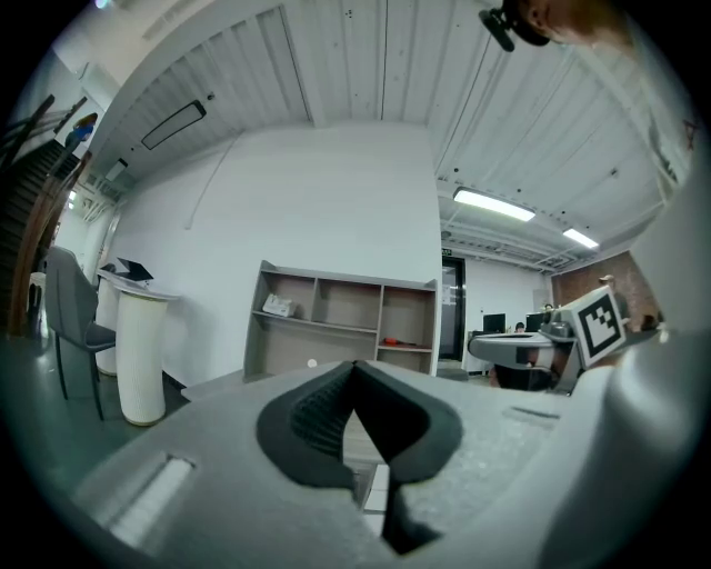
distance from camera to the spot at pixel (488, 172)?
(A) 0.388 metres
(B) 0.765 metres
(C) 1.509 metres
C
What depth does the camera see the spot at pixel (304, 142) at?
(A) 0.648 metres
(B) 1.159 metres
B
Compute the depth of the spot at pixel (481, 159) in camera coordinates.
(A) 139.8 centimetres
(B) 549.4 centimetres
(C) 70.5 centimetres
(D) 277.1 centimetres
A
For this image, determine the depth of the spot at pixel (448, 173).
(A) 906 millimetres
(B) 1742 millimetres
B
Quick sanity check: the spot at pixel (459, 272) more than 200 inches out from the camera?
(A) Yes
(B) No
B
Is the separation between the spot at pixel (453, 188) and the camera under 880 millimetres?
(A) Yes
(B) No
B
